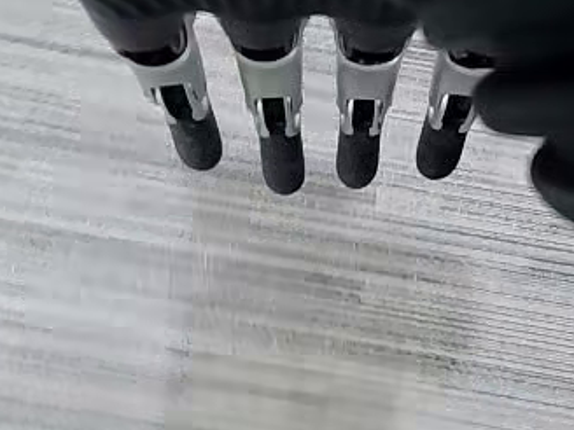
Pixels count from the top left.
Query: From this vantage point, how far off is the spot at pixel 361,67 in inches? No need to be exact. Just the number.
Result: 6
Query: What is the distance between the spot at pixel 352,299 and the spot at pixel 233,315, measured point to point in inches? No need to be exact. Just the number.
Result: 4
Query: How far back from the spot at pixel 289,119 is the spot at pixel 221,180 along the optical axis in inches? No need to be exact. Just the number.
Result: 14
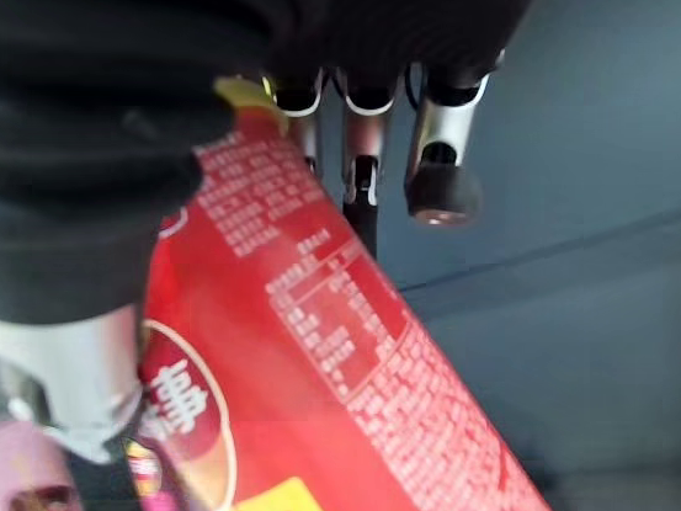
Query: From this vantage point, how far off is the spot at pixel 297,139 in inches? No need to be exact. Just the number.
Result: 5
Query: What is the distance between the spot at pixel 57,411 and the spot at pixel 386,509, measured point to point in inches? No need to be exact. Just the number.
Result: 3
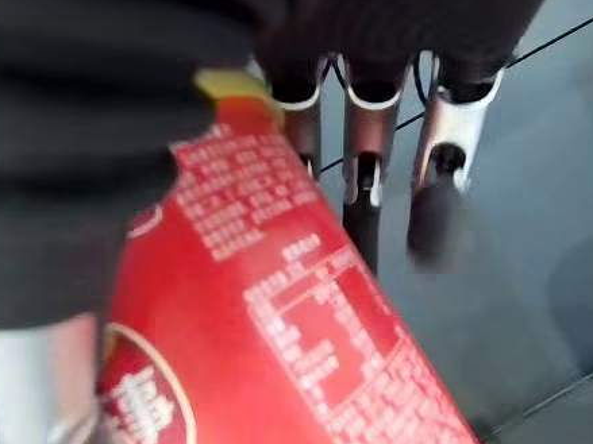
Query: From this vantage point, how far off is the spot at pixel 563,294 in inches? No need to be exact. Just the number.
Result: 13
Query: What is the distance between the spot at pixel 250,312 and the spot at pixel 563,294, measured point to point in inches? No need to be exact. Just the number.
Result: 13
